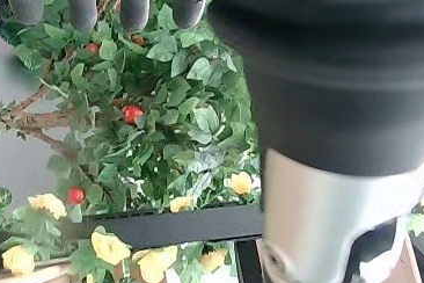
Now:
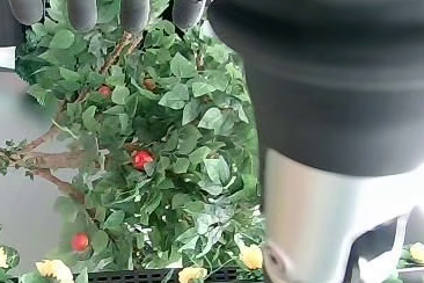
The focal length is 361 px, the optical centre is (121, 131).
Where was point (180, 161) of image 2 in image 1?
[169, 113]
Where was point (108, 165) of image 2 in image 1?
[99, 122]
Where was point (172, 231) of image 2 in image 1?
[163, 181]
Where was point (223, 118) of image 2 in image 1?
[211, 69]
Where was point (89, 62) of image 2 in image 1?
hidden
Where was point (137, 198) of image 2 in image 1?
[129, 153]
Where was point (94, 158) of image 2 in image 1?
[85, 115]
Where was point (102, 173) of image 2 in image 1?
[93, 130]
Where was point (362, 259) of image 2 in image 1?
on the gripper
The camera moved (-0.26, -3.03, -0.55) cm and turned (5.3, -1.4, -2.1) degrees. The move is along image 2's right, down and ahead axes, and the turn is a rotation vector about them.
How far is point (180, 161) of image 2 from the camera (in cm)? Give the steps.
In image 1: (169, 113)
Lens distortion: small
With the camera's turn undone = (169, 113) rotated by (-5.3, 1.4, 2.1) degrees = (178, 148)
Disparity in y = 148 − 161 = -13 px
Pixels from centre = 148 − 131 = 17 px
Depth = (focal length × move down − pixels from centre × move ahead) ÷ disparity = (361 × (-3.03) − 17 × (-0.55)) ÷ (-13) = (-1093.83 − (-9.35)) ÷ (-13) = -1084.48 ÷ (-13) = 83.4 cm
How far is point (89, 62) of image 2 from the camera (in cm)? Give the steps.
In image 1: hidden, so can't triangulate
Estimated depth ≈ 122.9 cm
